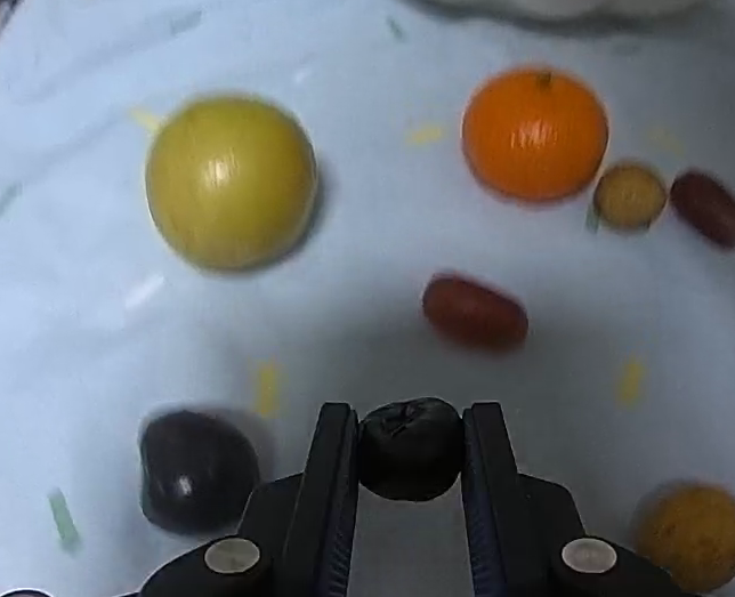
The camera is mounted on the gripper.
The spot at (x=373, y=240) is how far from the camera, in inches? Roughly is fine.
Roughly 8 inches
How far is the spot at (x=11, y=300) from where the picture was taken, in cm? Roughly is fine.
Roughly 19 centimeters
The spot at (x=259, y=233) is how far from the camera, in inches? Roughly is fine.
Roughly 7 inches
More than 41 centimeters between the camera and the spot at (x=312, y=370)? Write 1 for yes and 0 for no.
0
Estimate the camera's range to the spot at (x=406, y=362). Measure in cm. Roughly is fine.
Roughly 18 centimeters
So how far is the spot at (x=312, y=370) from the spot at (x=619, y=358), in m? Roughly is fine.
Roughly 0.08 meters
